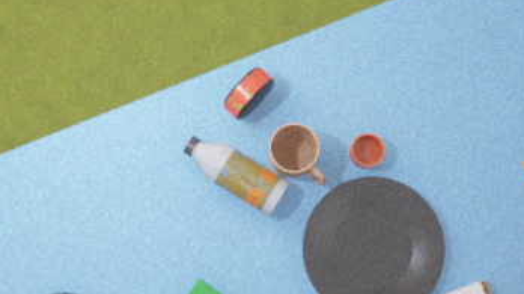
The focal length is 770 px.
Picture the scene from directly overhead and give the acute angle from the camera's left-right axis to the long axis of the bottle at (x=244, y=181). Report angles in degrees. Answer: ~32°
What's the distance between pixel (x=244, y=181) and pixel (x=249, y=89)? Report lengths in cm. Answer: ~13.6 centimeters
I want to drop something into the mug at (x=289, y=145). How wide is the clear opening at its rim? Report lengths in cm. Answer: ~6.8 centimeters
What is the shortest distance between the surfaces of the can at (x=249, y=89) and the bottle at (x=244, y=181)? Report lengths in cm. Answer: ~4.0 centimeters
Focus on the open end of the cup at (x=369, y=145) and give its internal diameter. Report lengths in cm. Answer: ~4.5 centimeters
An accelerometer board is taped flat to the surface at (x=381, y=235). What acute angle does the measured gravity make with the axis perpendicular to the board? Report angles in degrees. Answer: ~0°
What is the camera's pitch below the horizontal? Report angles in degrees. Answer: ~81°
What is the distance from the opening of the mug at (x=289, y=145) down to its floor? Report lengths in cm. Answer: ~8.5 centimeters
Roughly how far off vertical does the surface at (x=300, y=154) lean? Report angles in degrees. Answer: ~90°
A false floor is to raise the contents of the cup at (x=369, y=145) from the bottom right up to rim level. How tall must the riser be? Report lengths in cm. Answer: ~3.3 centimeters
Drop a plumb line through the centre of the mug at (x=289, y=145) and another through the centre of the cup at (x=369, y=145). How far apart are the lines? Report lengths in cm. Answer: ~11.6 centimeters
